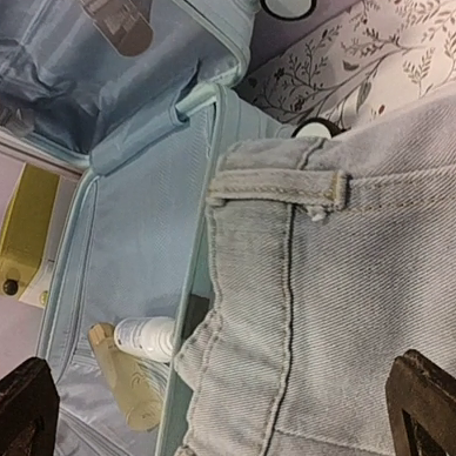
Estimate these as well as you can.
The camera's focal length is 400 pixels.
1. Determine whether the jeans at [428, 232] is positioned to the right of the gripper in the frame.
yes
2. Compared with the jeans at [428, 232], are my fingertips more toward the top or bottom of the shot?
The fingertips are closer to the bottom edge than the jeans at [428, 232].
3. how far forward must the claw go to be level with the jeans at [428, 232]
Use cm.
That'd be 2.1 cm.
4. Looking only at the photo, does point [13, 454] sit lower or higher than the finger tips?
In the photo, point [13, 454] appears lower than the finger tips.
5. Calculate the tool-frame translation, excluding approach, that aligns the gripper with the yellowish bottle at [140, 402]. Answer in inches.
Move the gripper 3.1 in left and 10.8 in down.
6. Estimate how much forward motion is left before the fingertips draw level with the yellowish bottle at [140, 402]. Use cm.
Roughly 16.8 cm.
